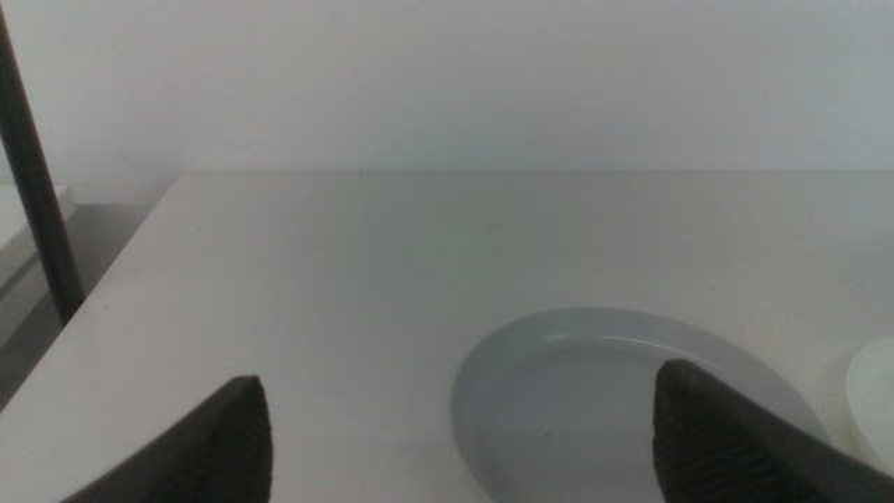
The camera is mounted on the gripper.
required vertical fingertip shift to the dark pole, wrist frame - 0.7cm up
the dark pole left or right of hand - Left
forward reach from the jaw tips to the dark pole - 26.4cm
